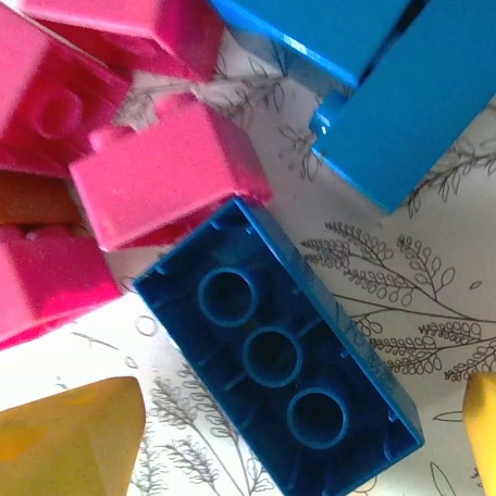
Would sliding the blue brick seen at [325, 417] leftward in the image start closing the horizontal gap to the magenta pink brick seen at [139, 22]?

Yes.

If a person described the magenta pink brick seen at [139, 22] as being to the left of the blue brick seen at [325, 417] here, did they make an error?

No.

